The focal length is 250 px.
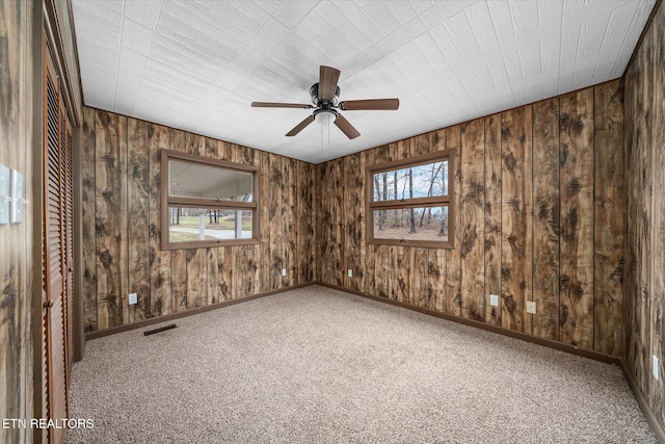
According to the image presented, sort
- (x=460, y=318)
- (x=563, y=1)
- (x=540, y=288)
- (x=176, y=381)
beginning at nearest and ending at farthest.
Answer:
(x=563, y=1)
(x=176, y=381)
(x=540, y=288)
(x=460, y=318)

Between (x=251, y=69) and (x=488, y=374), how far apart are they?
10.2 feet

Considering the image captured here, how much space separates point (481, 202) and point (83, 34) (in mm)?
3763

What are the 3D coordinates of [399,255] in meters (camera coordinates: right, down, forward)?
(0.99, 0.49, 3.77)

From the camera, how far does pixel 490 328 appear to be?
284 centimetres

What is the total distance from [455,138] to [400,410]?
293 centimetres

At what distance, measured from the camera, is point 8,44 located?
0.66 metres

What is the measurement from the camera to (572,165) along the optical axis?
2391mm

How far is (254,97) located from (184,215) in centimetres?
198

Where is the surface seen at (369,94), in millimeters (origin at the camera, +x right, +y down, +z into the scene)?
(352, -1219, 2426)

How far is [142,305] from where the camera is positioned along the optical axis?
119 inches

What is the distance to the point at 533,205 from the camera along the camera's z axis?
2596mm

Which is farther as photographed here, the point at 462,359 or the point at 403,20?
the point at 462,359

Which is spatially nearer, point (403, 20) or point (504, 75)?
point (403, 20)

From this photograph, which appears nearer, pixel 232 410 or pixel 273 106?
pixel 232 410

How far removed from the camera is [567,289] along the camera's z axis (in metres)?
2.41

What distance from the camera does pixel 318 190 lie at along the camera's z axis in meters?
5.04

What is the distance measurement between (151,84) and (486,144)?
3.48 meters

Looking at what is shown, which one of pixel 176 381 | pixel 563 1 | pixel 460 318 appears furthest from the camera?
pixel 460 318

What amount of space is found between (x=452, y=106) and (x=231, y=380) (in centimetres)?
328

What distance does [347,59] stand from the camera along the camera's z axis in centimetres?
194

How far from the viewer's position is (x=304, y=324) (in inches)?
120

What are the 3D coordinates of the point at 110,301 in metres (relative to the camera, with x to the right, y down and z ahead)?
(-2.45, 0.87, 2.81)
